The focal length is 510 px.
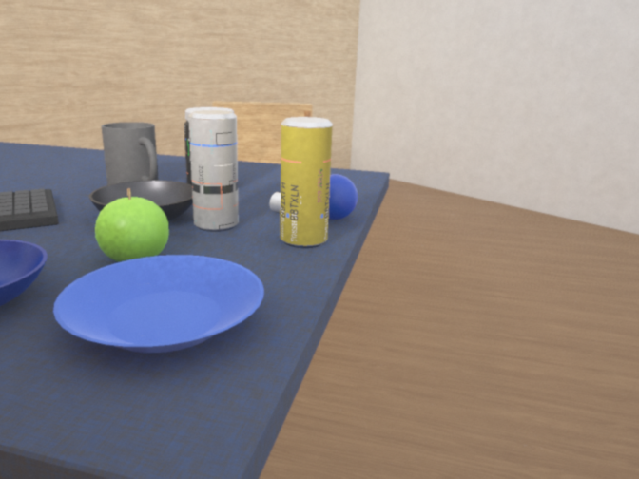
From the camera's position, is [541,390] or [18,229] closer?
[18,229]

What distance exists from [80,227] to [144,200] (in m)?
0.153

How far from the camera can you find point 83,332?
0.337m

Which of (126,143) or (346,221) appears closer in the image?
(346,221)

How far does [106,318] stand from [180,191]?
0.309 metres

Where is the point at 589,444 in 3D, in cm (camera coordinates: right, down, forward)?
(78.2, 59.5, 152.2)

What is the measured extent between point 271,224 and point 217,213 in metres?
0.074

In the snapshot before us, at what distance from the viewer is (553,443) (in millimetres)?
1517

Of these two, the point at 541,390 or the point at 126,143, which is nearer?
the point at 126,143

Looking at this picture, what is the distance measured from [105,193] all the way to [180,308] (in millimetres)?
300

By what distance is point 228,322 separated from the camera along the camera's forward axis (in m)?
0.372

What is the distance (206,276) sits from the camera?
44.2 cm

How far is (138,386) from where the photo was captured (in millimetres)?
316

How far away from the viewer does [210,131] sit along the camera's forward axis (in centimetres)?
54.8

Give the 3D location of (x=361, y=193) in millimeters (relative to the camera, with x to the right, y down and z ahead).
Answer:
(64, -70, 780)

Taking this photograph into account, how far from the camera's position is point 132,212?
46.4 cm

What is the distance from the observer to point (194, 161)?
22.30 inches
